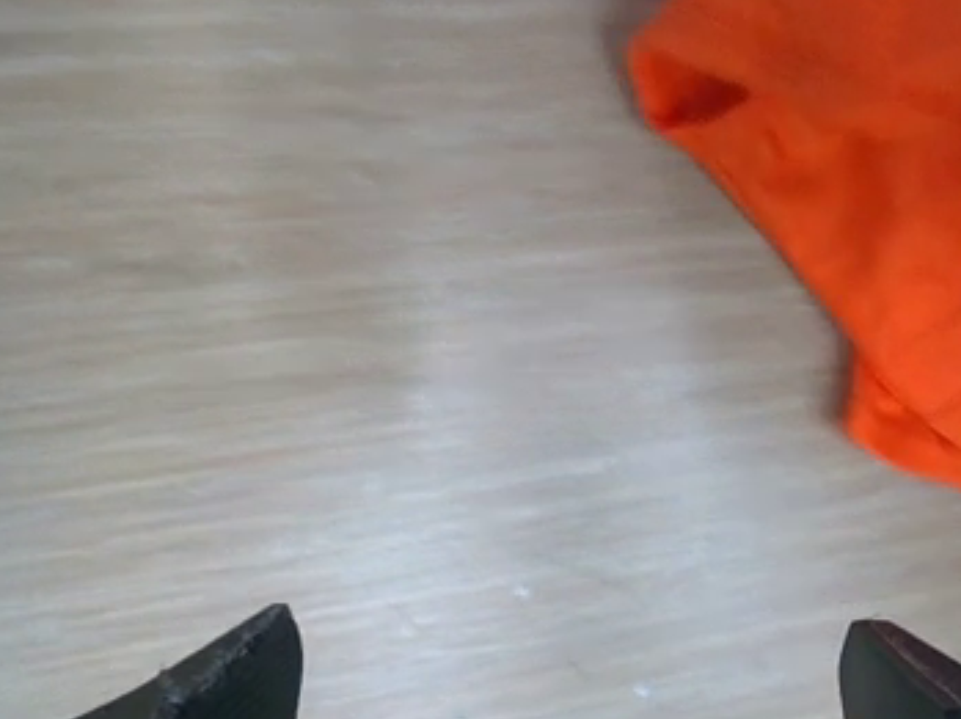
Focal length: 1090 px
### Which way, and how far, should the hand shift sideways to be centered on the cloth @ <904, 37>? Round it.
Should be 8 centimetres right.

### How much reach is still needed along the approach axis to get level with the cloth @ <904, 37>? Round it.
Approximately 19 centimetres.

